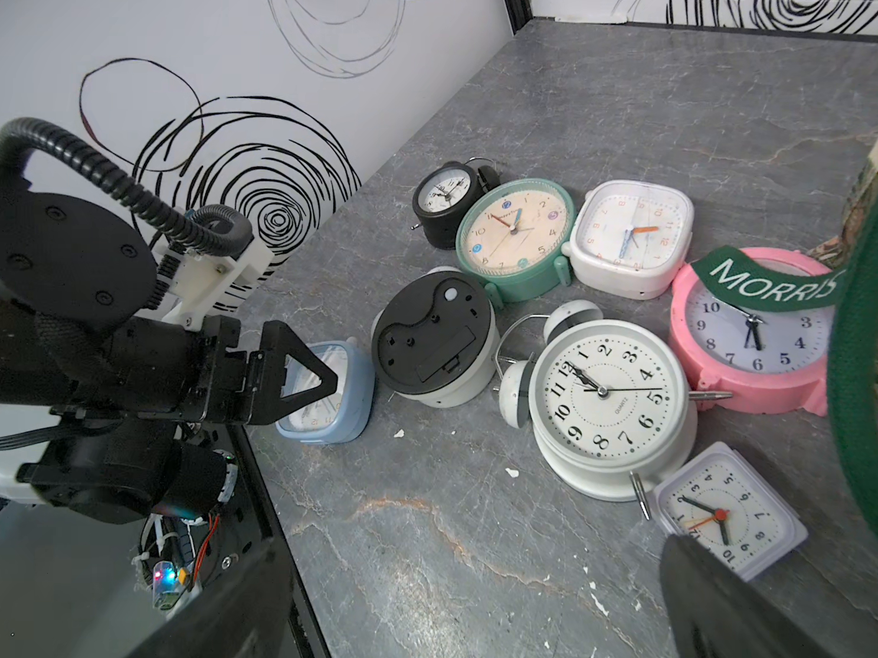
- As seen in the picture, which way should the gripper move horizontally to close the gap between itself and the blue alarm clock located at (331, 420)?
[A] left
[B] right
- A
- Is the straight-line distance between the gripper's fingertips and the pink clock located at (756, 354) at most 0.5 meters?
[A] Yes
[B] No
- A
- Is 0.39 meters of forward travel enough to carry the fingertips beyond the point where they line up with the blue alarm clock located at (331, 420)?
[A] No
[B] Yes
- B
